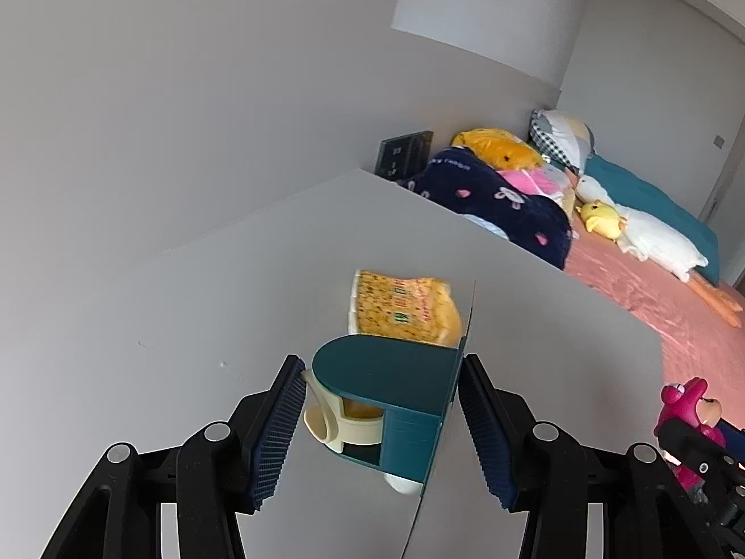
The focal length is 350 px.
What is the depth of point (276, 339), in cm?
24.4
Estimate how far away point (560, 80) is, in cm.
193.4
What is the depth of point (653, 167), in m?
2.035
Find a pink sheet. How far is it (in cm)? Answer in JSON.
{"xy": [591, 258], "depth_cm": 107.1}
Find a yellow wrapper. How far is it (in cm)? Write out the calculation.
Location: (417, 309)
Edge pixels: (351, 299), (459, 315)
Size in pixels = √((459 − 351)² + (315 − 299)²) = 109 px
True size ≈ 7.8 cm
Distance from the camera = focal length × true size ÷ size in pixels = 350 × 7.8 ÷ 109 = 25.0 cm
